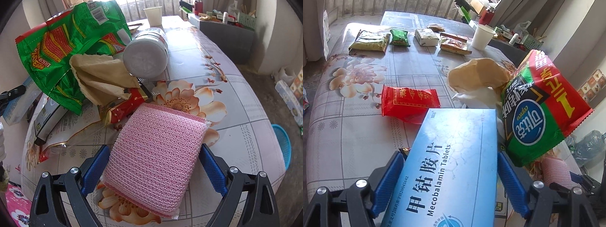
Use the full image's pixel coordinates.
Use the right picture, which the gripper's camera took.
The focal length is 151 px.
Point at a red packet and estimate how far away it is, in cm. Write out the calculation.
Pixel: (408, 103)
Endpoints: (409, 123), (411, 88)
Span in pixels = √((411 − 409)² + (123 − 88)²) = 35 px
Physical span ≈ 5.5 cm
Depth = focal length × physical span ÷ span in pixels = 151 × 5.5 ÷ 35 = 23.7 cm
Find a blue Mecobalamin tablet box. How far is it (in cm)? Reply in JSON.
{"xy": [447, 179], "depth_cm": 9.5}
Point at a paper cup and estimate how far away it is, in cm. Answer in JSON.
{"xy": [482, 36], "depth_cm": 45.8}
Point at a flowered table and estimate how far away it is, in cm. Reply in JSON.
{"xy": [355, 137], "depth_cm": 18.6}
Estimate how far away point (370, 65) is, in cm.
28.2
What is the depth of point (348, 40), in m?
0.32
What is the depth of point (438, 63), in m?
0.36
